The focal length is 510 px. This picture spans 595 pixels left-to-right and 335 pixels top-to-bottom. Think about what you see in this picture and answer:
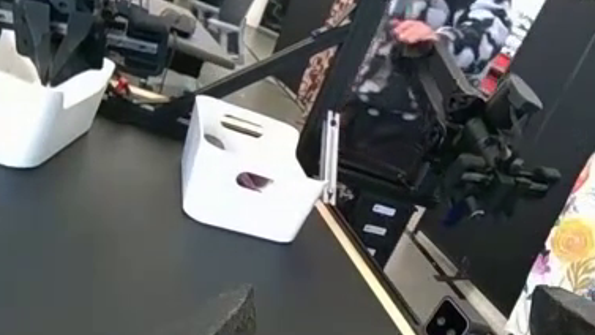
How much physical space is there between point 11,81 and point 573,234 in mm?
2749

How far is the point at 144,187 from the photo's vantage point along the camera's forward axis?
0.55m

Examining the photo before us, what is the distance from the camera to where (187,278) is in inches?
16.49

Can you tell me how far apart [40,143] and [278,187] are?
8.59 inches

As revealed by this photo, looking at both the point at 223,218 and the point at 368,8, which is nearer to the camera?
the point at 223,218

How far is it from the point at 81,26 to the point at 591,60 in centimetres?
278.8

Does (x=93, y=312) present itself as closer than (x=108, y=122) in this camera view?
Yes

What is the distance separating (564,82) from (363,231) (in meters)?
2.34

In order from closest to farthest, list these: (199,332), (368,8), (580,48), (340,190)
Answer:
1. (199,332)
2. (368,8)
3. (340,190)
4. (580,48)

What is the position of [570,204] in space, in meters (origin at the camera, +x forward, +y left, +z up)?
(2.594, -1.464, -0.194)

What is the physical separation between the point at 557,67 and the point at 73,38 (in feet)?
9.47

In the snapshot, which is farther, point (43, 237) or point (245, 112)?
point (245, 112)

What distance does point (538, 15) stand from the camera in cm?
299.4

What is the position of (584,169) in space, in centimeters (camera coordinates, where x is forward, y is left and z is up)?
(254.0, -150.4, -0.7)

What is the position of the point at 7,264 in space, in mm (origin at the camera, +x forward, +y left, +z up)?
(352, 191, -65)

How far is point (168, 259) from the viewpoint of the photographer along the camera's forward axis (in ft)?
1.42

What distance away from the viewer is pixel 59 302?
0.34 meters

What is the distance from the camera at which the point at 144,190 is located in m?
0.54

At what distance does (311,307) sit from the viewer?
0.45 meters

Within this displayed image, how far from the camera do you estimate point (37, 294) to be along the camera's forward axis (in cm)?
33.7

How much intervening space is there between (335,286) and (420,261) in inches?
120.49

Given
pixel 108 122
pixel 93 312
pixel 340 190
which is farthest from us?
pixel 340 190

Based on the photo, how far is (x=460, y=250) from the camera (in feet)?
11.24
